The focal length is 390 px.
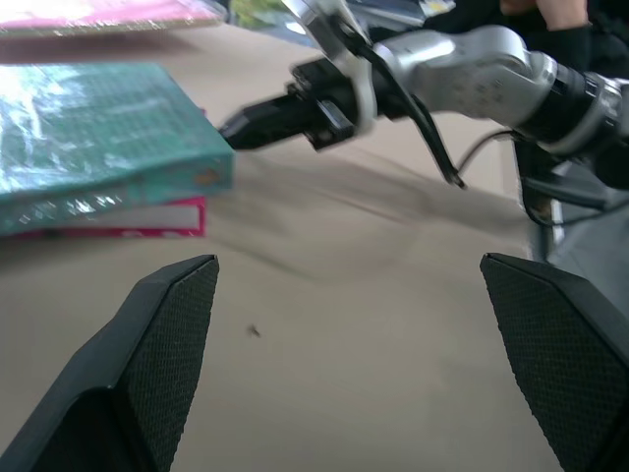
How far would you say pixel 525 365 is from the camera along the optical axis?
0.08 meters

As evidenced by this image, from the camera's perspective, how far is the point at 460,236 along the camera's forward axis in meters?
0.30

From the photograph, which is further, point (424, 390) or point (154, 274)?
point (424, 390)

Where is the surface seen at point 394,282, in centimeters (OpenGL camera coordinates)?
(5.0, -2.8, -24.3)

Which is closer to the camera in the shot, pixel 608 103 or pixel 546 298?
pixel 546 298

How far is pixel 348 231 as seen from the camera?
0.27m

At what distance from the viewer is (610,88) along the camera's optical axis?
0.28 meters

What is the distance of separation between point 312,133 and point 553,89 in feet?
0.57

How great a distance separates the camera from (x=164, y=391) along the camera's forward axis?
0.225 feet

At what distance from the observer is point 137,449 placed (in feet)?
0.20

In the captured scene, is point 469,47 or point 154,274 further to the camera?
point 469,47

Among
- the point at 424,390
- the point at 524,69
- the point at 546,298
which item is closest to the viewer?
the point at 546,298

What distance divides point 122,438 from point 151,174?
0.597 feet

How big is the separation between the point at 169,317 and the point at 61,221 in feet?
0.55

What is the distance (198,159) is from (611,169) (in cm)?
30.8

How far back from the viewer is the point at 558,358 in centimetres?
7.2

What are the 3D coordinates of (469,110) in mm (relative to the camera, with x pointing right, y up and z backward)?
(116, 96, -290)

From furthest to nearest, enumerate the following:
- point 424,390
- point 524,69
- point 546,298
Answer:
1. point 524,69
2. point 424,390
3. point 546,298

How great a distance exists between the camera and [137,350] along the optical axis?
61 mm

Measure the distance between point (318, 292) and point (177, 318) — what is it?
6.05 inches

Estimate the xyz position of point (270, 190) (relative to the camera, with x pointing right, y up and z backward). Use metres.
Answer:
(-0.033, 0.035, -0.289)

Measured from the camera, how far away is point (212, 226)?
24.9 centimetres

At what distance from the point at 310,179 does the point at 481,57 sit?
14.9 cm
